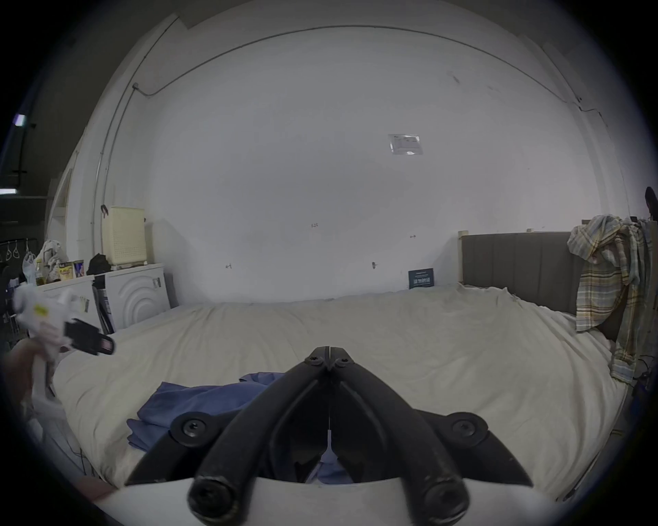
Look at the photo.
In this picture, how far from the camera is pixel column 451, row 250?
1.136 metres
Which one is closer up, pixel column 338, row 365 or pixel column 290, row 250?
pixel column 338, row 365
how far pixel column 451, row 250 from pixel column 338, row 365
1.335 metres
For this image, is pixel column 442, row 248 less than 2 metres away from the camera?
yes
